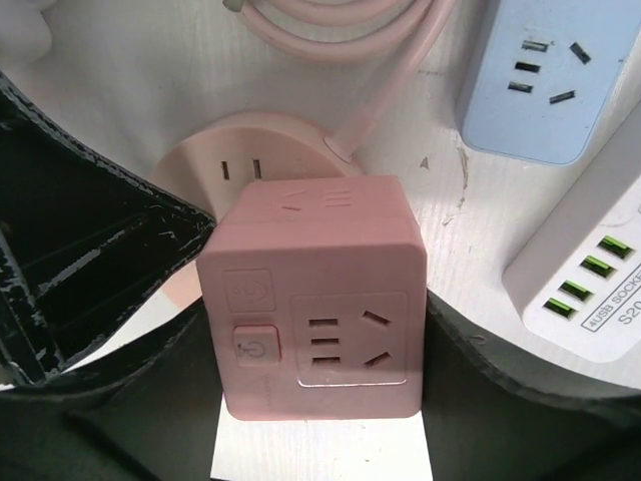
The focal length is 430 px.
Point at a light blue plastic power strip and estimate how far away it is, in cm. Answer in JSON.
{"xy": [552, 70], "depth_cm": 13.8}
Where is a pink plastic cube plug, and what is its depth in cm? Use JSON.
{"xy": [332, 241], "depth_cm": 11.0}
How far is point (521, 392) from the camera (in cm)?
6.6
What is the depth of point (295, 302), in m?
0.114
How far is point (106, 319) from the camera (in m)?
0.128
